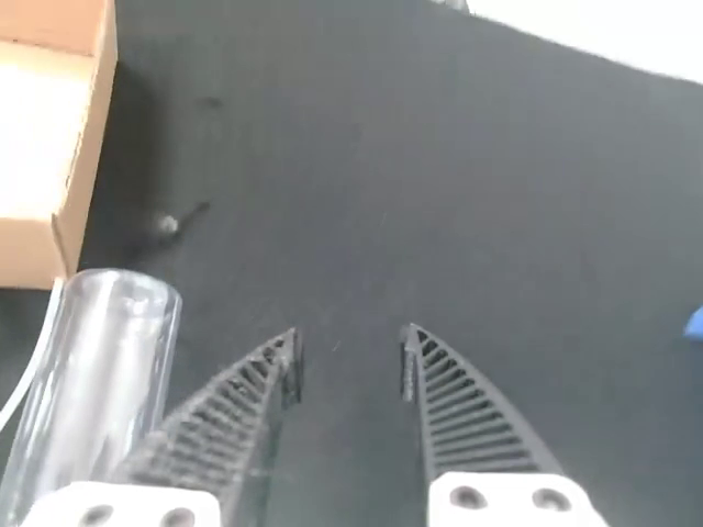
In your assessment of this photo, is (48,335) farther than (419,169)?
No

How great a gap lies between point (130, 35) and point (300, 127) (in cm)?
11.0

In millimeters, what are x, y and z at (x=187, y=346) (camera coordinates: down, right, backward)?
(38, -68, -215)

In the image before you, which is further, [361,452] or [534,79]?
[534,79]

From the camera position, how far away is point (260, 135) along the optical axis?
0.909ft

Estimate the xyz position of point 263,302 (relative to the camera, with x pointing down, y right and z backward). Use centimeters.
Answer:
(2.1, -3.8, -23.3)

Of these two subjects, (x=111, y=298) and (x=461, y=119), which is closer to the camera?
(x=111, y=298)

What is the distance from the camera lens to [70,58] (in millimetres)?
261

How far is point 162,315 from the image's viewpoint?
20.9 centimetres

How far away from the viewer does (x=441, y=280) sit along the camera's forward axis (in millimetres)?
268

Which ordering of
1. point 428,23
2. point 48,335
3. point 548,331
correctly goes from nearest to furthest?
point 48,335
point 548,331
point 428,23

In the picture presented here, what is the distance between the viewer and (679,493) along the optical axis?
0.819 feet

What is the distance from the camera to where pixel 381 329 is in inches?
9.60

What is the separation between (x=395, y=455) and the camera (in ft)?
0.72

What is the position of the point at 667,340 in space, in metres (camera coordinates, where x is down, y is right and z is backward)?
(0.049, 0.190, -0.294)

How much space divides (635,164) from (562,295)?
154mm

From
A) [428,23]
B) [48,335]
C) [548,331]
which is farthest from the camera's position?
[428,23]

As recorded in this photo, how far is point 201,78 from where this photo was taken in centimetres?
28.4

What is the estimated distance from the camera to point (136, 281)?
204 millimetres

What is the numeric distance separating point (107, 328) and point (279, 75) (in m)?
0.18

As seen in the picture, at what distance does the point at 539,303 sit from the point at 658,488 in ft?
0.35

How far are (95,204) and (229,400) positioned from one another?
0.17m

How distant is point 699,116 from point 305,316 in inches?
16.21
